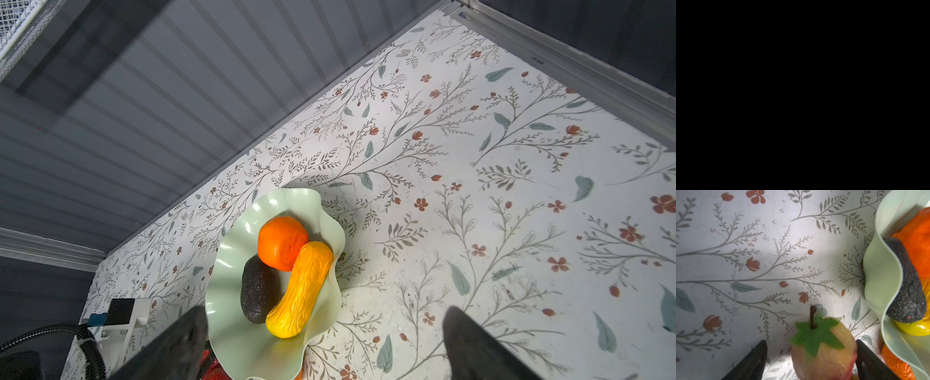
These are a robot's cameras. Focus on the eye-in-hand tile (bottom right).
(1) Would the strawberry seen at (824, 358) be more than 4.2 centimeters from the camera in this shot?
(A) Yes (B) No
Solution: (A) Yes
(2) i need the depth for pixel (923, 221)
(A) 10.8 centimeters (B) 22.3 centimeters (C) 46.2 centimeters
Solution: (A) 10.8 centimeters
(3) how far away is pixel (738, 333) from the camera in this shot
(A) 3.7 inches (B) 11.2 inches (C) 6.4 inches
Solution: (A) 3.7 inches
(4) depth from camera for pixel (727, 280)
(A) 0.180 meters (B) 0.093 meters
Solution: (B) 0.093 meters
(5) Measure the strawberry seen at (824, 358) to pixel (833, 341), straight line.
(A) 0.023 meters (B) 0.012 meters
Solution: (B) 0.012 meters
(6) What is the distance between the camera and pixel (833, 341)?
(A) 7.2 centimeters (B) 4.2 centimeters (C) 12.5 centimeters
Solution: (A) 7.2 centimeters
